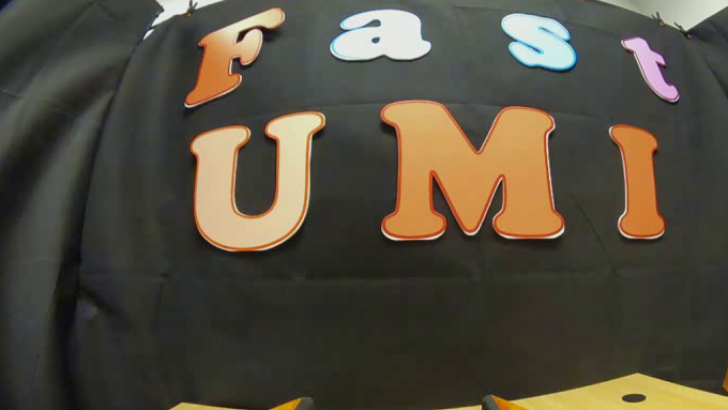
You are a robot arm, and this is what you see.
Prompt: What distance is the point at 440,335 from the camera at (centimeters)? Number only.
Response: 62.5

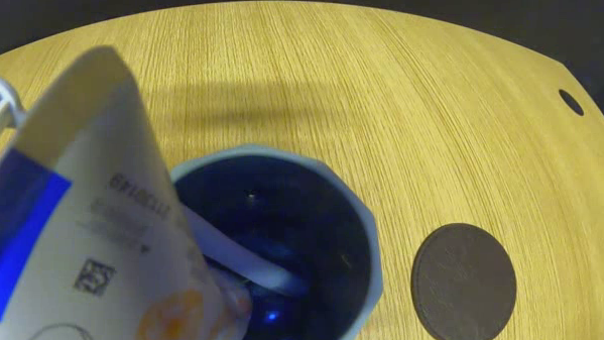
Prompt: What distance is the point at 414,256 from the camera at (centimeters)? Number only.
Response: 26.3

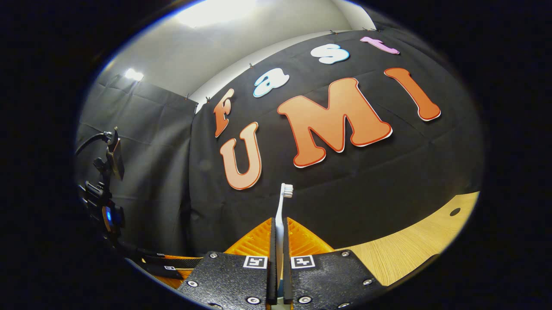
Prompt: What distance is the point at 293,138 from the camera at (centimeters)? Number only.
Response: 51.9

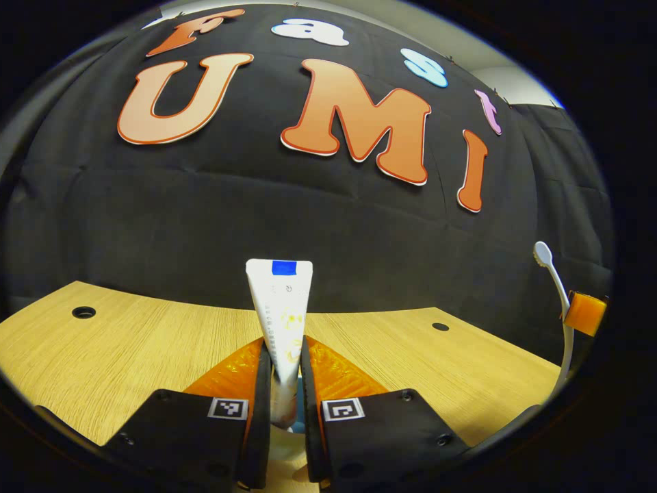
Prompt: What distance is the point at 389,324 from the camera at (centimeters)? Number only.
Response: 54.6

